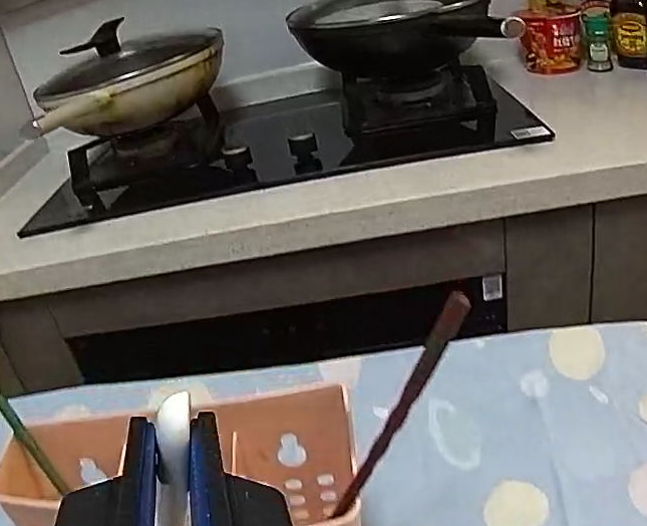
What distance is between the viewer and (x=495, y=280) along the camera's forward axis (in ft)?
2.494

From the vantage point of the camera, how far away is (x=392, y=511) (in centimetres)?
40.6

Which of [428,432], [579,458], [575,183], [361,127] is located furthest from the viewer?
[361,127]

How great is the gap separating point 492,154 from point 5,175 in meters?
0.870

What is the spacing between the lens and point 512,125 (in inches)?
31.86

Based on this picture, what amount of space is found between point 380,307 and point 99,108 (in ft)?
1.573

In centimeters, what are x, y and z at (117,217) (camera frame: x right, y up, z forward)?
(-27.8, 6.3, 81.2)

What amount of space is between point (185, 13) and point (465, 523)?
3.505 feet

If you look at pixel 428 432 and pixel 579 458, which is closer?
pixel 579 458

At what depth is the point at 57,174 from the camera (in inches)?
42.36

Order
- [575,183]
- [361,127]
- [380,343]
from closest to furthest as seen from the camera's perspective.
[575,183], [380,343], [361,127]

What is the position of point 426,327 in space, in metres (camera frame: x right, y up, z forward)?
(0.135, -0.081, 0.793)

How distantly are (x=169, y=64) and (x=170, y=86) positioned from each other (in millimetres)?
33

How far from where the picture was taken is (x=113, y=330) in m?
0.789

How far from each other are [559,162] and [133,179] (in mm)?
615

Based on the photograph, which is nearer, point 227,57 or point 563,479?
point 563,479

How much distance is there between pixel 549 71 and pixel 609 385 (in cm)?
73.3

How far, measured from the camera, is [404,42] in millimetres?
819

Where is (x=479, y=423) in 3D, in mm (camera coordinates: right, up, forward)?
(125, -120, 463)

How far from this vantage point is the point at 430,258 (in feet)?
2.431

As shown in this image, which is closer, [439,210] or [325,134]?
[439,210]

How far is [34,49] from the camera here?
1160 millimetres

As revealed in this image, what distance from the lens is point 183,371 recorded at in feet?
2.712
